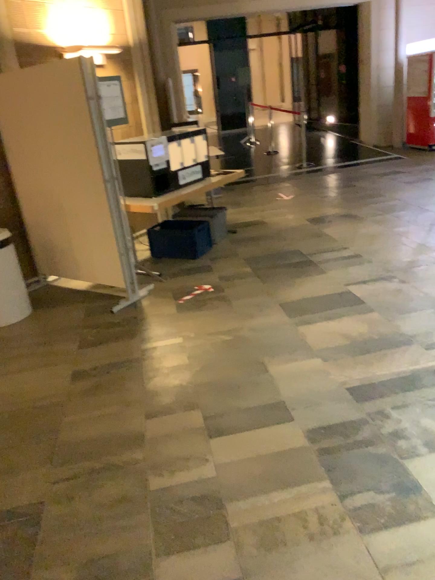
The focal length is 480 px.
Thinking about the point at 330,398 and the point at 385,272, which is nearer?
the point at 330,398

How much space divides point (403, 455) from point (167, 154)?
3574 millimetres

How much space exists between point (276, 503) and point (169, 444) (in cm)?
63

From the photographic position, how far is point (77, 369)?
3170mm

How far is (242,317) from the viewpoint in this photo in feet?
11.8

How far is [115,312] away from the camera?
3.94m

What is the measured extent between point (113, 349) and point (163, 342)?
35cm

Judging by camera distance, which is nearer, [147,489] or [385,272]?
[147,489]

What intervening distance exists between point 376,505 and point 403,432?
48 cm

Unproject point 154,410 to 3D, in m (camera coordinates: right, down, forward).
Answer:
(-0.34, 0.69, 2.65)

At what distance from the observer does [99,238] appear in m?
4.08

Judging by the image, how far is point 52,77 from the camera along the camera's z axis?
3.68 metres

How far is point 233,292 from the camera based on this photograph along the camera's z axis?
4078 millimetres

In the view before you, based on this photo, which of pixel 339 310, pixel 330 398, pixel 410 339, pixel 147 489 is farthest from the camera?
pixel 339 310

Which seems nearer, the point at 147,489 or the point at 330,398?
the point at 147,489

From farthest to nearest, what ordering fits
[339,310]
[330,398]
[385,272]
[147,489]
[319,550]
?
[385,272]
[339,310]
[330,398]
[147,489]
[319,550]

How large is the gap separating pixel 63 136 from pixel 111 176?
1.67ft

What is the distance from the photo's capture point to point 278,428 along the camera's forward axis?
2.39m

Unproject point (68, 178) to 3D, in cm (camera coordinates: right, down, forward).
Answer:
(-124, -88, 403)

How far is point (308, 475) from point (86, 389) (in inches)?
57.7

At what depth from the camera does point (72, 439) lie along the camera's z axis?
8.16 feet

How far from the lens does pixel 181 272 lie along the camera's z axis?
470 centimetres

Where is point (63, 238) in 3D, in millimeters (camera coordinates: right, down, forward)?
(-1392, -416, 4379)
